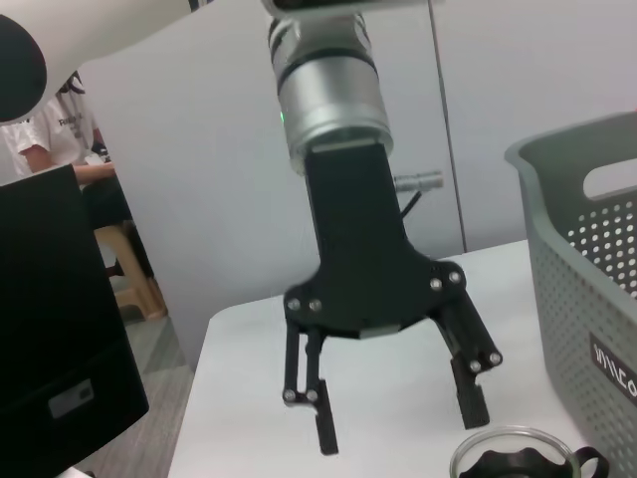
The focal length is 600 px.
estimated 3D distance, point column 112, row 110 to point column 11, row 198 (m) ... 0.16
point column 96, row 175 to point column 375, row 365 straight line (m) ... 1.81
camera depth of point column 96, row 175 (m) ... 2.12
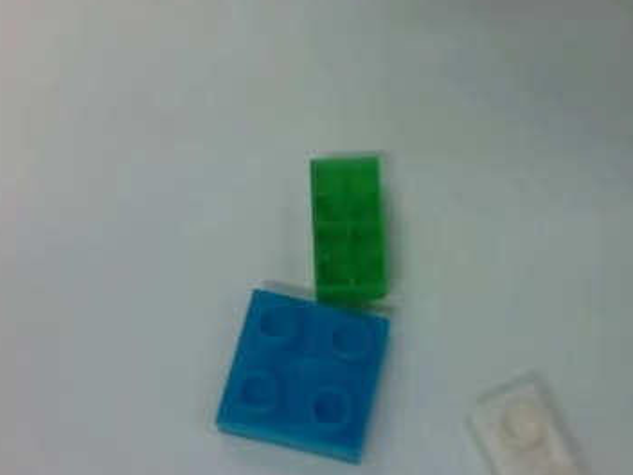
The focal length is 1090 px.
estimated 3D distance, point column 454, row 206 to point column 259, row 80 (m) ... 0.06
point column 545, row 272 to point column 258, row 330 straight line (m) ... 0.07
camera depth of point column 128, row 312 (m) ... 0.24
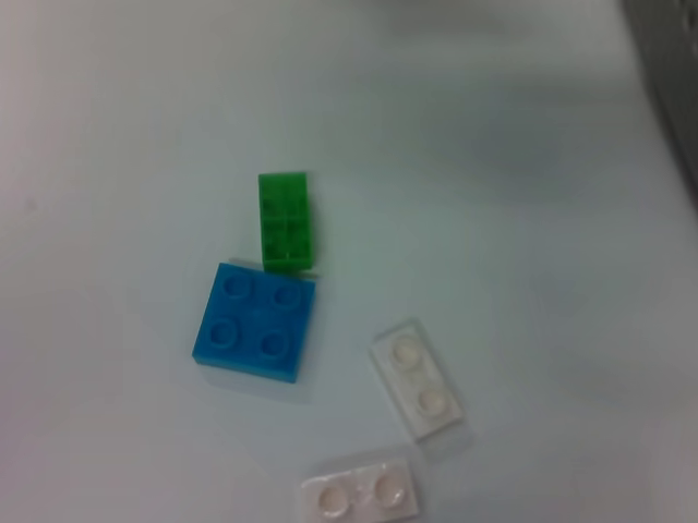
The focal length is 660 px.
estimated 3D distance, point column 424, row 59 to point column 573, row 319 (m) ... 0.11
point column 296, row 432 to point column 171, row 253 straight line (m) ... 0.07
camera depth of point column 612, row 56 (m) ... 0.25
